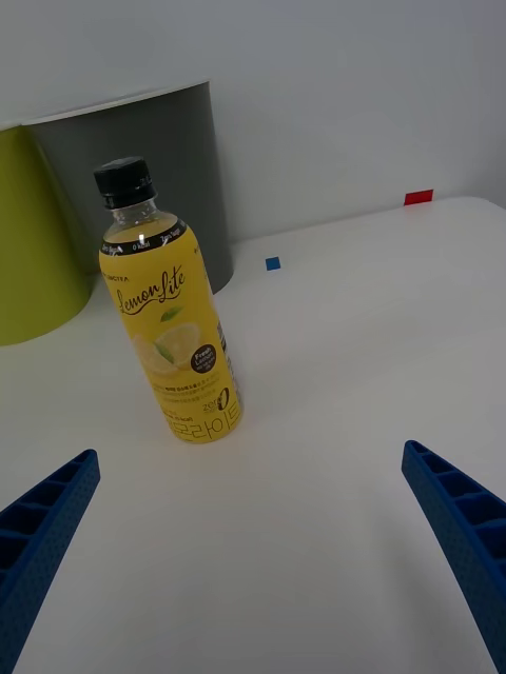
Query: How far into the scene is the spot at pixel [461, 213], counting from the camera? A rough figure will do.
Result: 0.59 metres.
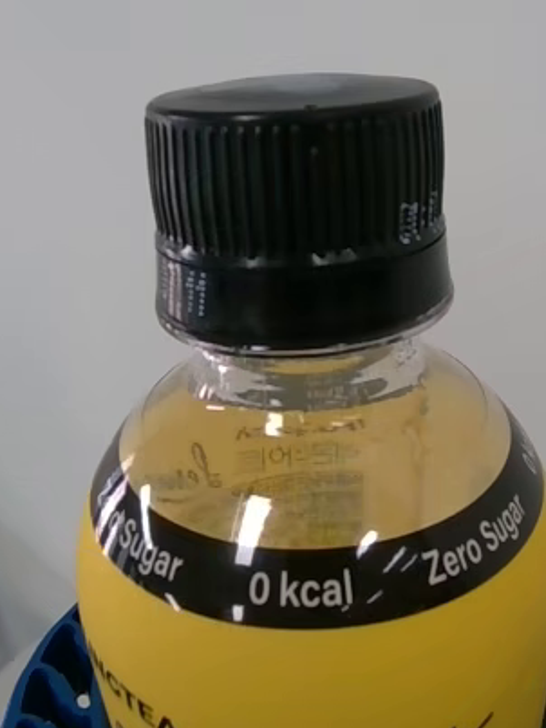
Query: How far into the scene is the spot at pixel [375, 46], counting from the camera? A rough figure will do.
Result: 0.28 metres.
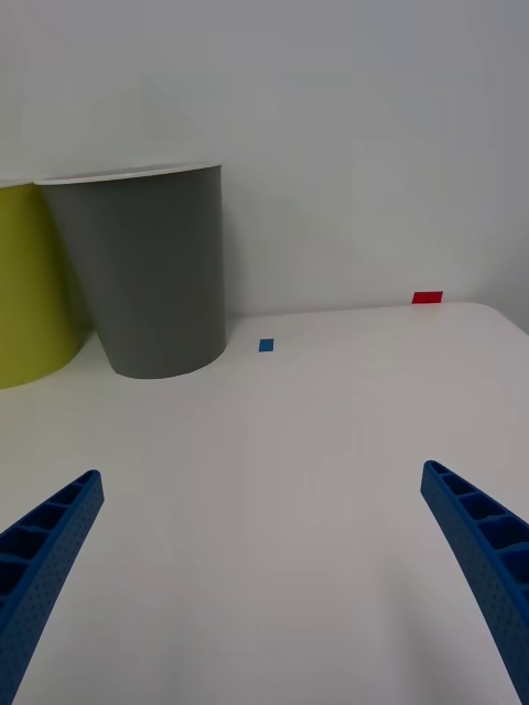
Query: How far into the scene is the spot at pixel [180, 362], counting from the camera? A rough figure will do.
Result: 0.52 metres.
